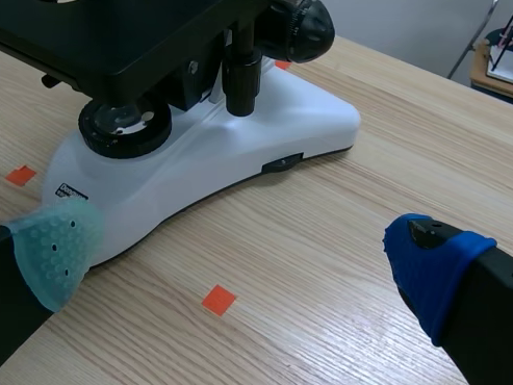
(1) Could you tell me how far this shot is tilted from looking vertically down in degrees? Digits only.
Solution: 39
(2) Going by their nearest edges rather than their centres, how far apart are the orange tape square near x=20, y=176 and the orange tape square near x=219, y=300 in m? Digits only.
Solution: 0.19
